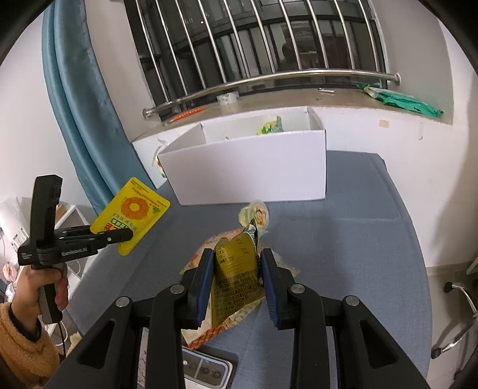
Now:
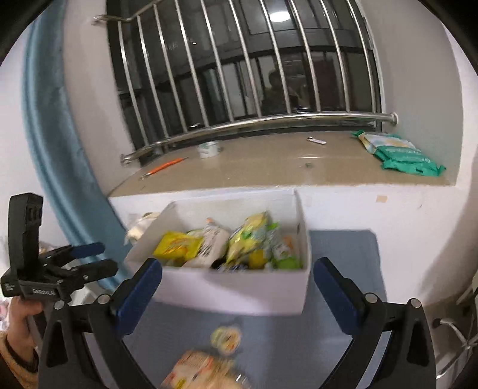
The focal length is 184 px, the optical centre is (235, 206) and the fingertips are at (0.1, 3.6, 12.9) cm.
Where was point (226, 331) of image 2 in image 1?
[253, 206]
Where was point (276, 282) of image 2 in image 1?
[297, 144]
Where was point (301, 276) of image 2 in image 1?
[319, 135]
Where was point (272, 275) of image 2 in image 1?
[292, 134]
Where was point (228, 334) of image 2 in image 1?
[255, 207]
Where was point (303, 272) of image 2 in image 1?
[320, 130]
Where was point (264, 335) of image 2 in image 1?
[289, 218]
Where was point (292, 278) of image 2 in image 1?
[311, 137]
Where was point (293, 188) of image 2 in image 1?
[305, 107]
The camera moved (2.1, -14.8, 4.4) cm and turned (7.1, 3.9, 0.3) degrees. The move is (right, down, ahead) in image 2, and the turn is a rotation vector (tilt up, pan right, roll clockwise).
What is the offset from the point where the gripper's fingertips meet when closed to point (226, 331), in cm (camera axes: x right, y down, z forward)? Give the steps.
Match in image 1: (253, 206)
Lens distortion: too large to triangulate
Depth ~ 22.5 cm
Right of the camera ~ -1.4 cm
Down from the camera ~ 18.4 cm
Offset = (right, down, depth) - fingertips = (-1.4, 18.4, 22.5) - (0.1, 3.6, 12.9) = (-1.5, 14.8, 9.6) cm
Between the fingers? no
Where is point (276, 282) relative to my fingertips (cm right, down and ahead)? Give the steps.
Match in image 1: (297, 144)
Lens distortion: too large to triangulate
Depth ~ 20.3 cm
Right of the camera ~ 4.9 cm
Down from the camera ~ 9.2 cm
Offset = (right, down, depth) - fingertips = (4.9, 9.2, 20.3) - (0.1, 3.6, 12.9) = (4.8, 5.6, 7.4) cm
Between the fingers? no
